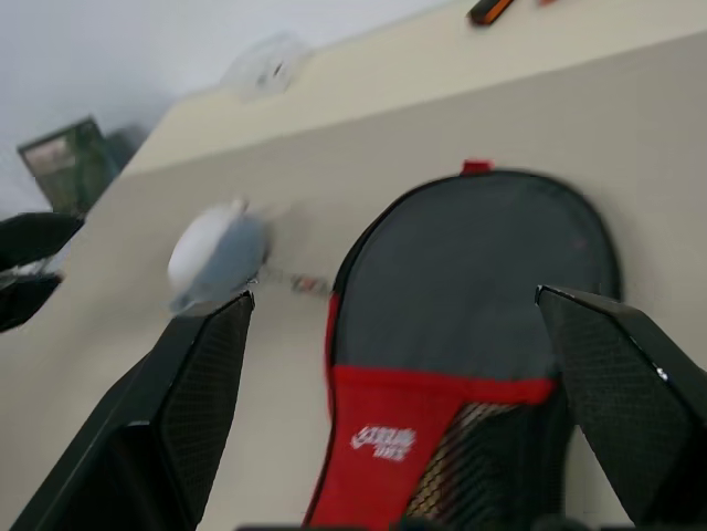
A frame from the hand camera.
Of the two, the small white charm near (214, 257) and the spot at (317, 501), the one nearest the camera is the spot at (317, 501).
